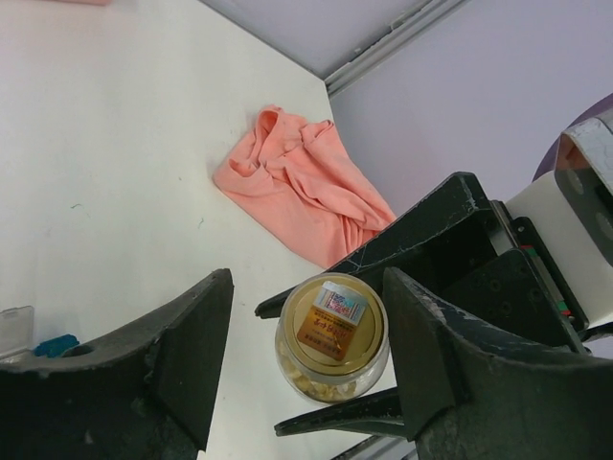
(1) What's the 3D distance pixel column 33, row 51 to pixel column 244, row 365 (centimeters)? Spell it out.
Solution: thirty-nine centimetres
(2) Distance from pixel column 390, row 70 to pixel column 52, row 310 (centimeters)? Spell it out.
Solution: seventy-five centimetres
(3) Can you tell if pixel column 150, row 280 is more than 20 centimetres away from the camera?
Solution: yes
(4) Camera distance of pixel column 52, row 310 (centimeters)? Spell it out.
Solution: thirty-one centimetres
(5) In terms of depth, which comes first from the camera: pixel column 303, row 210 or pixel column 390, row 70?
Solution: pixel column 303, row 210
